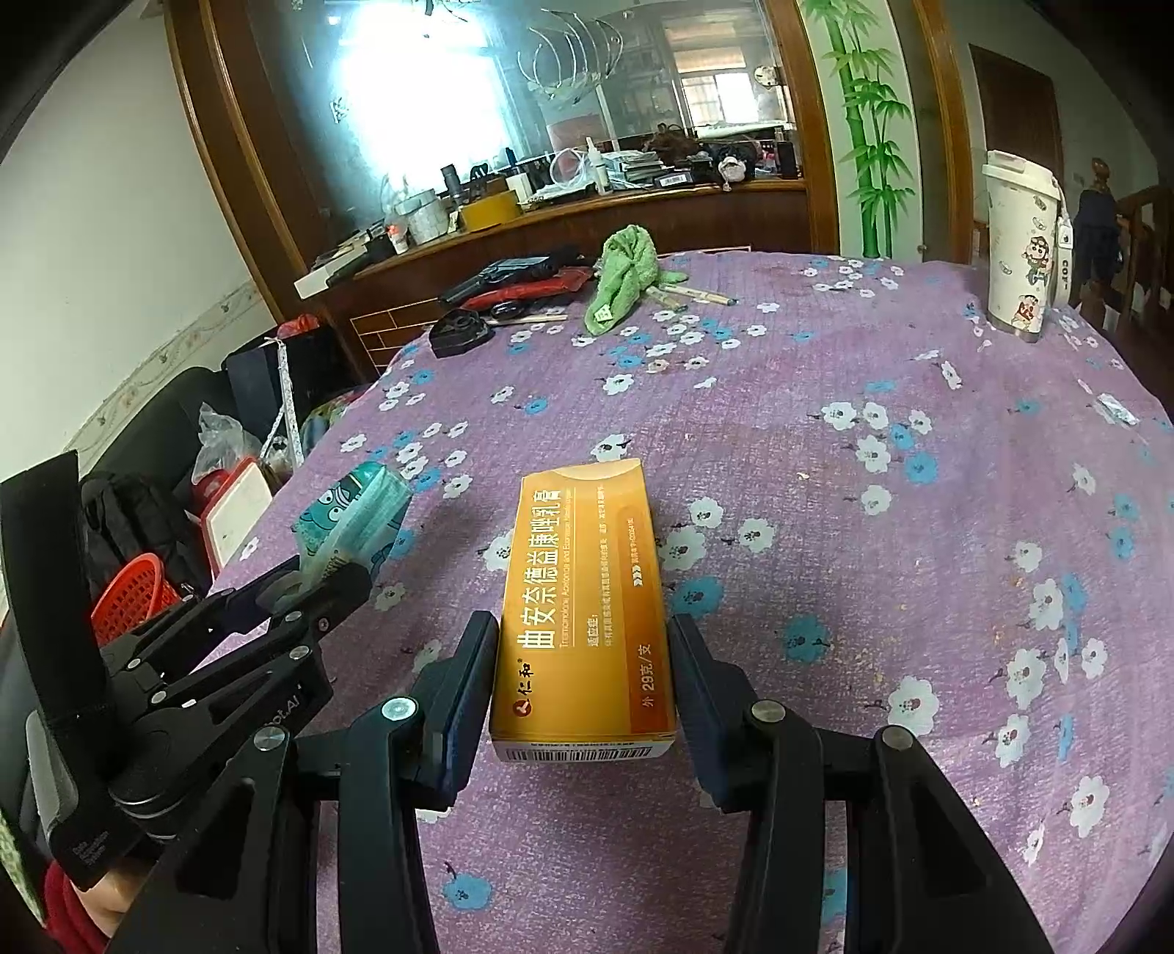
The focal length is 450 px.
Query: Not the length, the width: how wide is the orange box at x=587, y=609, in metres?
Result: 0.045 metres
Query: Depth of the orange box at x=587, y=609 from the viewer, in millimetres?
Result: 121 millimetres
